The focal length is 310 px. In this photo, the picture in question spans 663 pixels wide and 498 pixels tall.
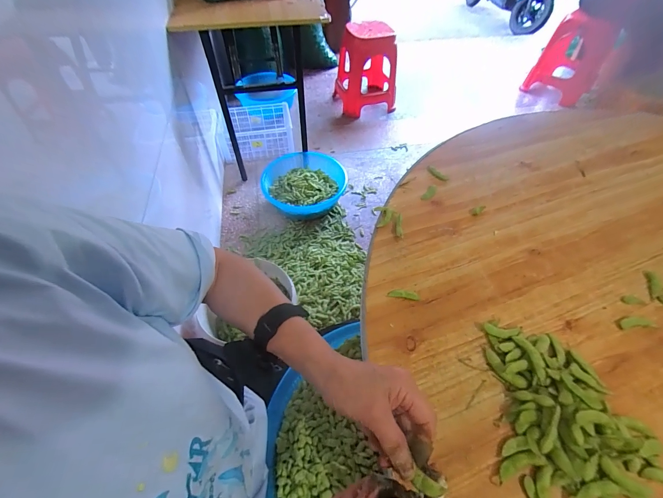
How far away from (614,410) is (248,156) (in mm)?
1880

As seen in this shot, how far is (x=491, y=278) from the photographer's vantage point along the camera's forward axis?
46.9 centimetres

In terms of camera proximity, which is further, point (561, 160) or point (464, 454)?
point (561, 160)

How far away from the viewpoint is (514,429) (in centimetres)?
34.4

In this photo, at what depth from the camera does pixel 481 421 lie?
35.3 centimetres

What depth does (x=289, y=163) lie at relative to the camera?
1.648 m

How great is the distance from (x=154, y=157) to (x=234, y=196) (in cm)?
57.9

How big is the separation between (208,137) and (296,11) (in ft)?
2.638

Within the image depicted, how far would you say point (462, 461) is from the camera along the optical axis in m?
0.329

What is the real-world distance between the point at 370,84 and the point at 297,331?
7.800 ft

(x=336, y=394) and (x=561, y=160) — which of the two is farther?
(x=561, y=160)

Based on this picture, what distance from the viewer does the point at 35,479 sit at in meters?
0.158

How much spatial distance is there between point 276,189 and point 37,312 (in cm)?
142.6

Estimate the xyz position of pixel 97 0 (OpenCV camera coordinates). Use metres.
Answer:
(-0.762, -0.808, 1.004)

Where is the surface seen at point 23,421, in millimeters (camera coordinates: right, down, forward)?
(-159, 89, 160)

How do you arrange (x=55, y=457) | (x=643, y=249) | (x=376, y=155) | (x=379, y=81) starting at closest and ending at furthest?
(x=55, y=457)
(x=643, y=249)
(x=376, y=155)
(x=379, y=81)

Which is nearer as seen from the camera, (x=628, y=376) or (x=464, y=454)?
(x=464, y=454)

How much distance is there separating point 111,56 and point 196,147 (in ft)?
1.627

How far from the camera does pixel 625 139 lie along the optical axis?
2.211 ft

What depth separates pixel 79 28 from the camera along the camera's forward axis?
1087 mm

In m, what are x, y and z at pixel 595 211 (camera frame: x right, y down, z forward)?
(0.476, -0.068, 0.557)

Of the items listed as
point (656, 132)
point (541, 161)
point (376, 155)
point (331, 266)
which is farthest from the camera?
point (376, 155)

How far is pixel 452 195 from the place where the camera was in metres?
0.573
